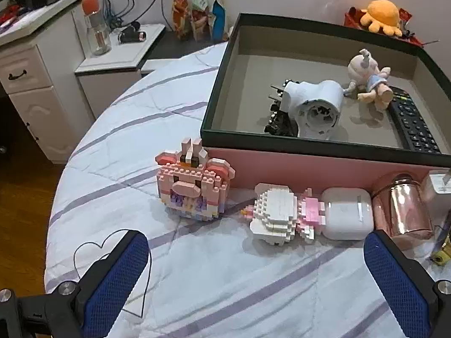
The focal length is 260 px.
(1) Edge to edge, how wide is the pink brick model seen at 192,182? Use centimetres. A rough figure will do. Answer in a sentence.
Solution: Side to side, the width of the pink brick model seen at 192,182 is about 6 cm.
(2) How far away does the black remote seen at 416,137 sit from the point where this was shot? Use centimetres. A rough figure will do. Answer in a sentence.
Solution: From the viewpoint of this photo, the black remote seen at 416,137 is 23 cm away.
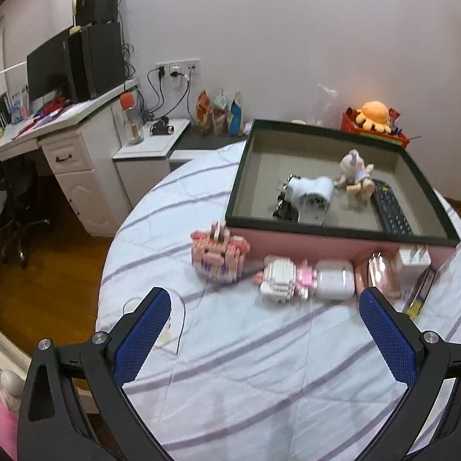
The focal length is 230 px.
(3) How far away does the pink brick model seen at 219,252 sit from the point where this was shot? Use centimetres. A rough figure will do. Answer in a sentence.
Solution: From the viewpoint of this photo, the pink brick model seen at 219,252 is 20 cm away.
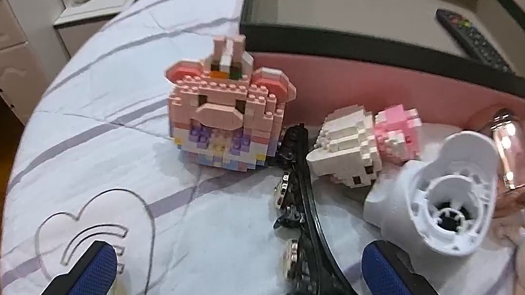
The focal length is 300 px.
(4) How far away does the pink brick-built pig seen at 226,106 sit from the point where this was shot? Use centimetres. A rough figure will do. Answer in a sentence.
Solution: From the viewpoint of this photo, the pink brick-built pig seen at 226,106 is 12 cm away.
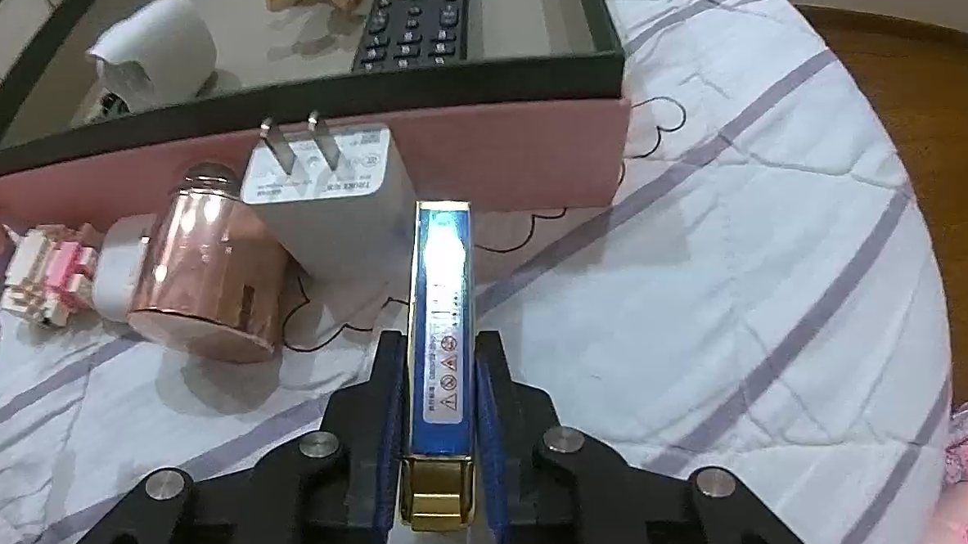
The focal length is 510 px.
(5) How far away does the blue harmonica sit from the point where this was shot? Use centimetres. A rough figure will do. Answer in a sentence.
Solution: From the viewpoint of this photo, the blue harmonica is 10 cm away.
